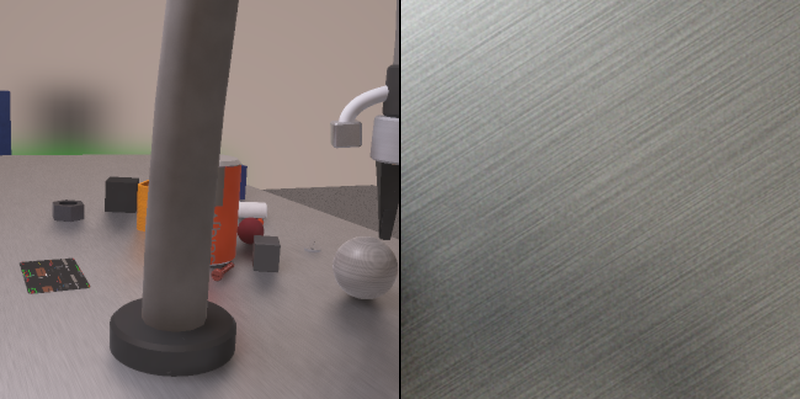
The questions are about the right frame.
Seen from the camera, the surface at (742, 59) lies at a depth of 5.3 inches.
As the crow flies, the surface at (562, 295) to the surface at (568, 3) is 1.9 inches.
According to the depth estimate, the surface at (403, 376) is 5.1 inches from the camera.
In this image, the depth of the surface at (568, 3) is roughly 5.1 inches.
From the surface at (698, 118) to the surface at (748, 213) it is 0.7 inches.
